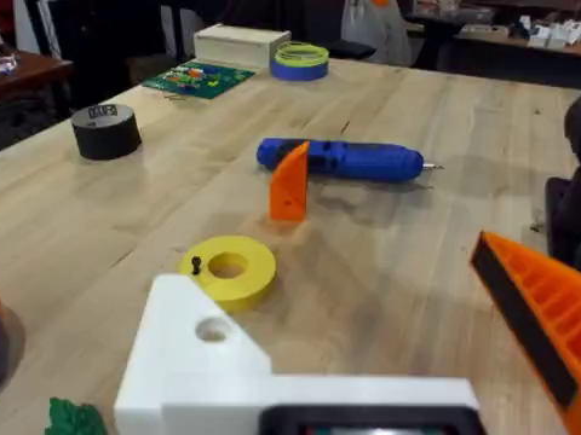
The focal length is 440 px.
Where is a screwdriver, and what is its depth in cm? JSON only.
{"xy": [375, 162], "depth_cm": 53.1}
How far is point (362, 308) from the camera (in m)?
0.384
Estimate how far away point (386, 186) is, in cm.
54.7
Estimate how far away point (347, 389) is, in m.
0.101
